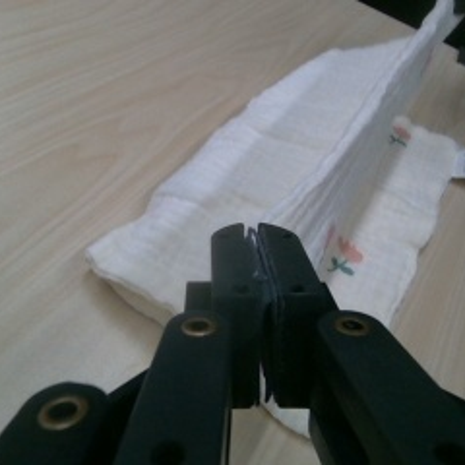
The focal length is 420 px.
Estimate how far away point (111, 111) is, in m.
0.27
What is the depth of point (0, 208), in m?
0.21
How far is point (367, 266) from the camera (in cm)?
24.2
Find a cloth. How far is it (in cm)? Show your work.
Position in the image: (372, 188)
Endpoints: (247, 109), (406, 283)
Size in pixels = sqrt((406 - 247)^2 + (283 - 109)^2) = 236 px
Actual size: about 15.7 cm
Depth = focal length * actual size / size in pixels = 420 * 15.7 / 236 = 27.9 cm
